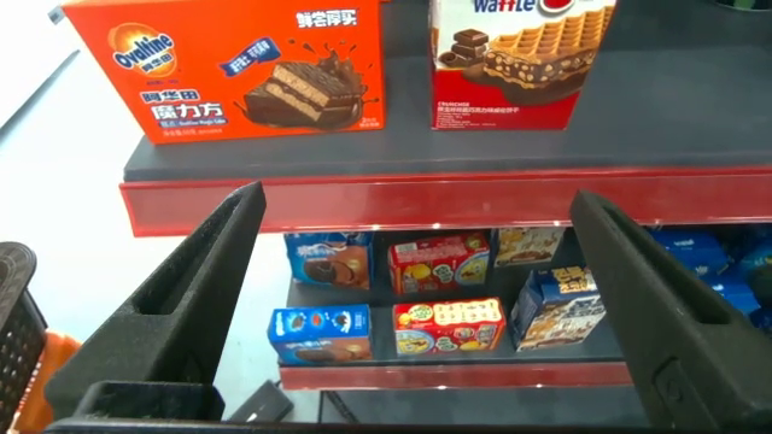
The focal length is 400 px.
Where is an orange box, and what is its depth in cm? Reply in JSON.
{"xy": [229, 66], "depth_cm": 23.2}
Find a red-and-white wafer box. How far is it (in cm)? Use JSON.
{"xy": [519, 60], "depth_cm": 23.2}
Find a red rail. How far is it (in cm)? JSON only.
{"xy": [724, 198], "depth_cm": 25.9}
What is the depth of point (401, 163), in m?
0.255
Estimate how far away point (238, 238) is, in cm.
10.7
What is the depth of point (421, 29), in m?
0.360
